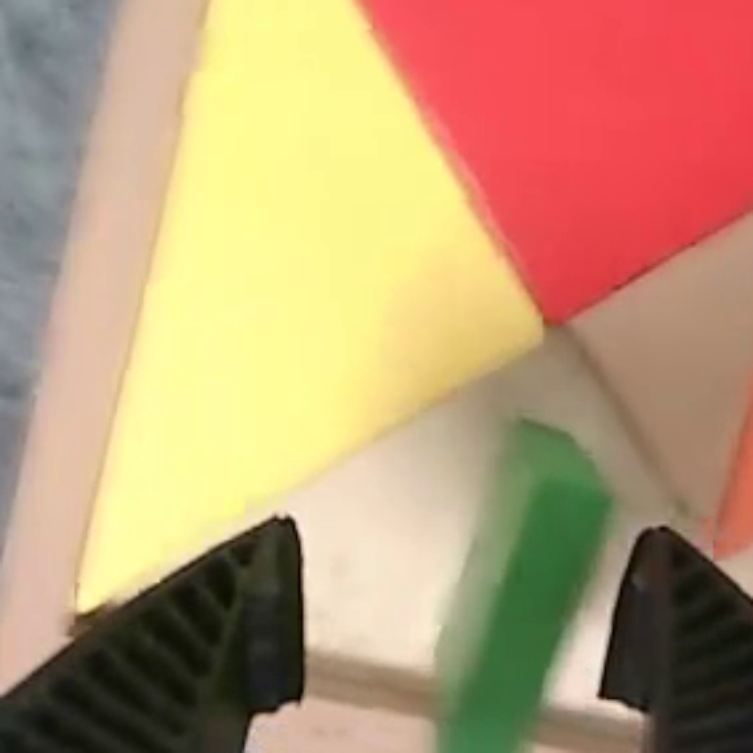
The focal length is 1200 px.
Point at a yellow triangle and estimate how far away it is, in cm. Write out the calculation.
Location: (333, 291)
Edge pixels: (163, 223), (534, 307)
Size in the image = sqrt((534 - 163)^2 + (307 - 223)^2) = 380 px
Real size: about 4.8 cm
Depth = focal length * real size / size in the image = 1200 * 4.8 / 380 = 15.2 cm
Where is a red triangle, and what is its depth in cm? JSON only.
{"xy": [629, 75], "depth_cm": 14.5}
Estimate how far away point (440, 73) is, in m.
0.146
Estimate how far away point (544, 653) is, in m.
0.146
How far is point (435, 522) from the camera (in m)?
0.159
